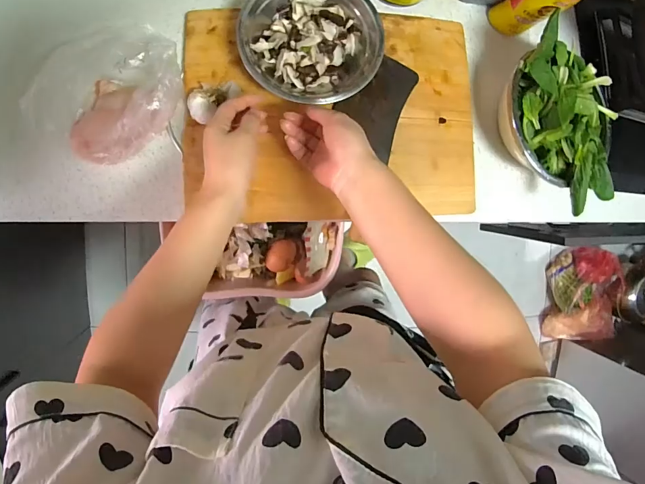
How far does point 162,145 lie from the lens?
0.512 m

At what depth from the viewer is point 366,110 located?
54.3 cm

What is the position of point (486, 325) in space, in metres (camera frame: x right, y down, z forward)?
(0.130, 0.067, 0.308)

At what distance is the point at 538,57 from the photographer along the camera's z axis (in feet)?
1.553

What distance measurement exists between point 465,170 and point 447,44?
19.2cm

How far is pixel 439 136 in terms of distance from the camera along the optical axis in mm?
563

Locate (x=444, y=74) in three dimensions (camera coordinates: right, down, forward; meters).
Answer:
(0.180, -0.241, 0.550)

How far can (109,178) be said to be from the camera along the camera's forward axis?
50.4 centimetres

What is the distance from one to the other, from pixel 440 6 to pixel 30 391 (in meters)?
0.705

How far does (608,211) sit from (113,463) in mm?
1082

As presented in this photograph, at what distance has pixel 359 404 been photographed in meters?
0.248

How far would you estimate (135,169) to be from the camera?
0.512m

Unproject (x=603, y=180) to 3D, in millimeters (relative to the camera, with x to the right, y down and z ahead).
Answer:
(417, -85, 508)

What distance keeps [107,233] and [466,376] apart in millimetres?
1227

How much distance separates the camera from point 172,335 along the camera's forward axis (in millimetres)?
348

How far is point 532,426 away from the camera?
0.220 m

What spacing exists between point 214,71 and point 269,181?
0.548 feet
